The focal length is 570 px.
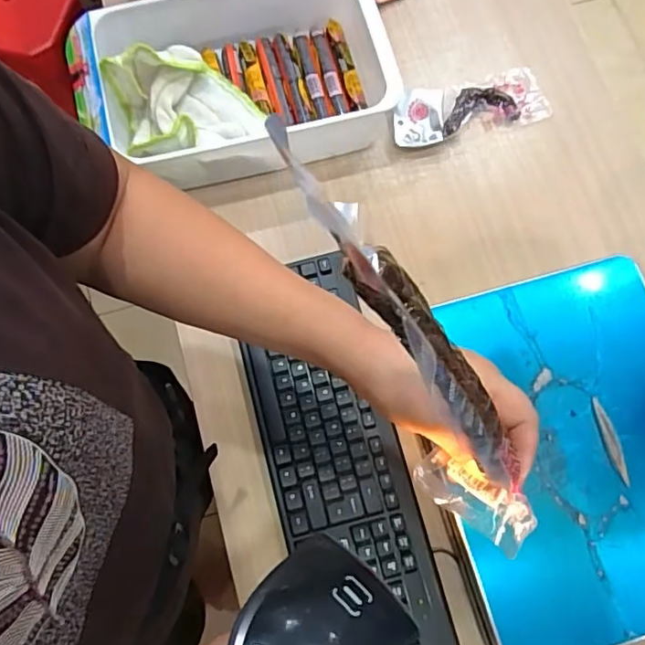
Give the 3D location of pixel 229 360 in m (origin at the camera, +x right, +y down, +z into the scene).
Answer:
(-0.101, 0.045, 0.631)

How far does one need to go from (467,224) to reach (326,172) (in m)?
0.18

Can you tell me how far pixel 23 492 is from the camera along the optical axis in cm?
23.1

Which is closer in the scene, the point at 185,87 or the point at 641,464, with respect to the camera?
the point at 641,464

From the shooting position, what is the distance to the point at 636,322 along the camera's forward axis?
0.54m

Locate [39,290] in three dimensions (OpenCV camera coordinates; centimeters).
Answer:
(-12.8, -1.3, 26.7)

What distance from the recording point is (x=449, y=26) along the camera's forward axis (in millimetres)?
789

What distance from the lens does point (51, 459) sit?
240 millimetres

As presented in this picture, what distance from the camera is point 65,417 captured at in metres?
0.25

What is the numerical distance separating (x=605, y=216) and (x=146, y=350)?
0.56 m

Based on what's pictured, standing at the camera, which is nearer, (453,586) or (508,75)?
(453,586)

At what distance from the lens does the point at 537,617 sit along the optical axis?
0.46m

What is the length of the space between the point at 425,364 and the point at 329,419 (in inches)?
14.16

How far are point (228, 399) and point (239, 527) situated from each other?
13.7 centimetres

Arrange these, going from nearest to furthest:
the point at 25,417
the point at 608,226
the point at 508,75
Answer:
the point at 25,417 < the point at 608,226 < the point at 508,75

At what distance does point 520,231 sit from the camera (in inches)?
26.77

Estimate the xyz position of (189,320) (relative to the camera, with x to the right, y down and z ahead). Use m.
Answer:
(-0.093, 0.000, 0.409)

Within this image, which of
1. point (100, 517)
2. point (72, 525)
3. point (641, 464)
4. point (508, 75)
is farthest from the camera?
point (508, 75)

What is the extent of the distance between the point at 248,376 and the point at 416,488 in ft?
0.70

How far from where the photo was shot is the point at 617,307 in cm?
54.3

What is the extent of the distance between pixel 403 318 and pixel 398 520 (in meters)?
0.37

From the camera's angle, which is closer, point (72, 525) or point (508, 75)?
point (72, 525)

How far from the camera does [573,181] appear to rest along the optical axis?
2.270 feet
